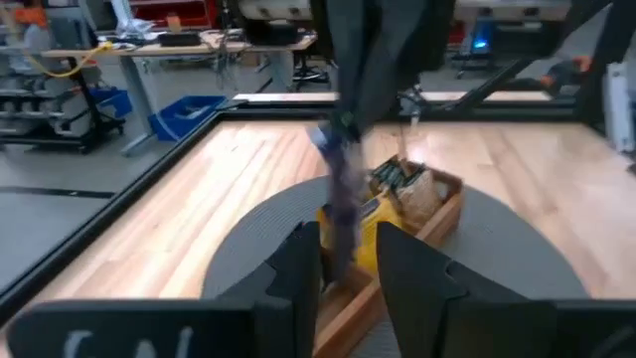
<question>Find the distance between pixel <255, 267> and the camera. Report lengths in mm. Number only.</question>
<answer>347</answer>
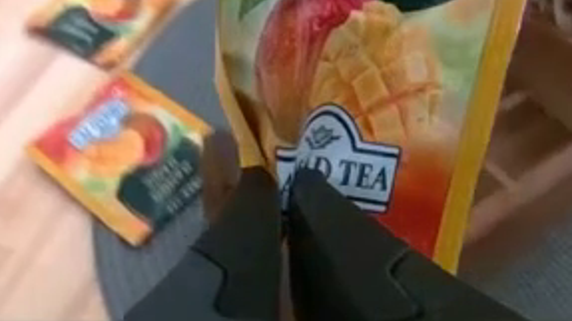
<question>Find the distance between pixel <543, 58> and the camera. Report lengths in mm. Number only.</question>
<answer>288</answer>
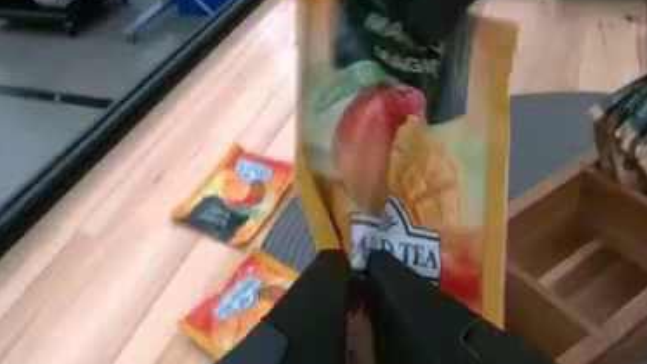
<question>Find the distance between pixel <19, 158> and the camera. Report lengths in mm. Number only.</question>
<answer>1995</answer>
